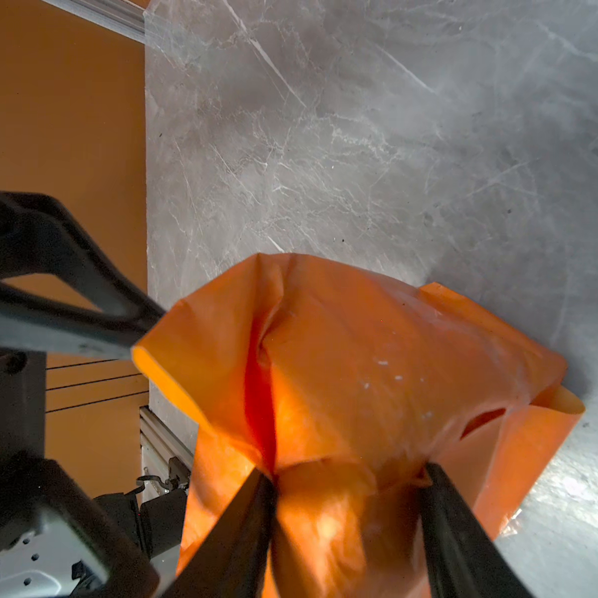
**To center the orange paper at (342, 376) on the gripper's axis, what sideways and vertical motion is required?
[A] left 0.1 in; up 1.2 in [B] left 0.1 in; down 1.2 in**
[A]

**How much more must the gripper move forward for its fingers to be level with the orange paper? Give it in inches.**
0.3 in.

